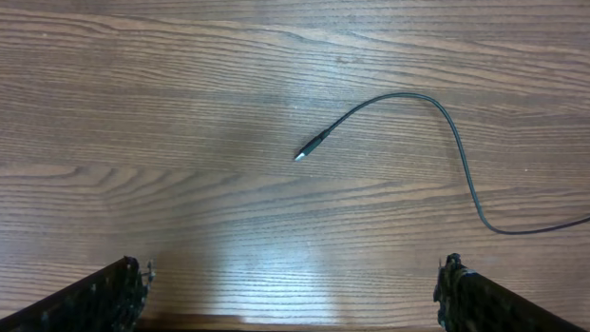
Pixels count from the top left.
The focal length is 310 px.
What depth does the camera see the spot at x=284, y=39 at?
a. 110.0 in
b. 26.5 in
c. 54.0 in
d. 13.0 in
d
If you measured straight from the spot at x=491, y=313 to the spot at x=439, y=260 with a ruler, what would you get?
a. 27.1 in
b. 13.9 in
b
How far is the spot at x=491, y=313 from where the picture was taken?
a. 1.4 in
b. 0.4 in
c. 0.7 in
d. 2.9 in
d
How far does the spot at x=390, y=228 lie from the point of view of this shot?
a. 14.8 in
b. 31.7 in
a
I'd like to know the distance between the spot at x=284, y=39 and the spot at x=579, y=114.
a. 13.9 in
b. 6.9 in
a
Distance of the spot at x=439, y=260 from the lens?
a. 15.3 in
b. 10.7 in
a
What distance separates the spot at x=579, y=114 from the camera?
a. 14.1 in
b. 24.4 in
a
